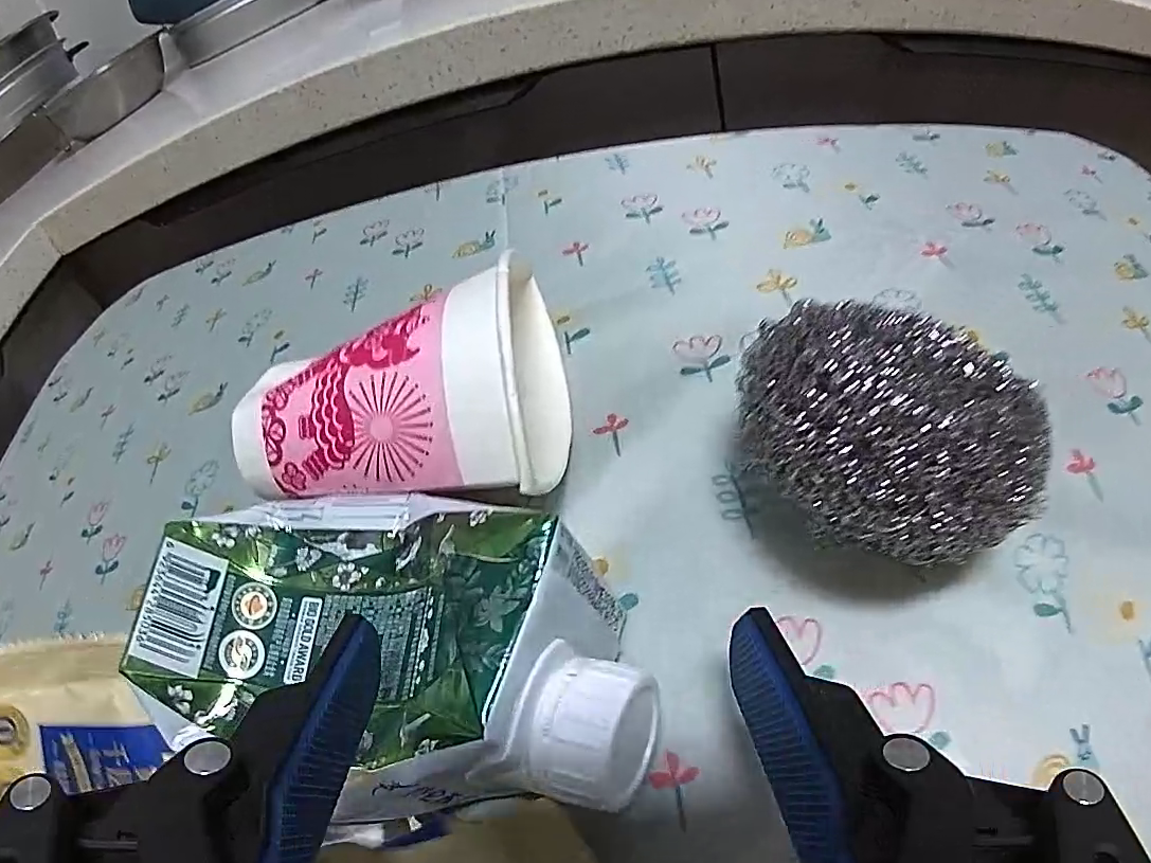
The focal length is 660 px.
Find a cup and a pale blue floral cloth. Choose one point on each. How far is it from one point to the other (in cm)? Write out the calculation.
Cup: at (453, 393), depth: about 14.8 cm
Pale blue floral cloth: at (1029, 650), depth: about 11.6 cm
Offset across the image: about 14.3 cm
Depth offset = 14.8 - 11.6 = 3.2 cm
Straight-line distance = sqrt(offset across the image^2 + depth offset^2) = sqrt(14.3^2 + 3.2^2) = 14.7 cm
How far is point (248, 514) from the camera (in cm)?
16.1
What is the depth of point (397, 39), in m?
0.318
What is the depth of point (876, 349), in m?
0.126
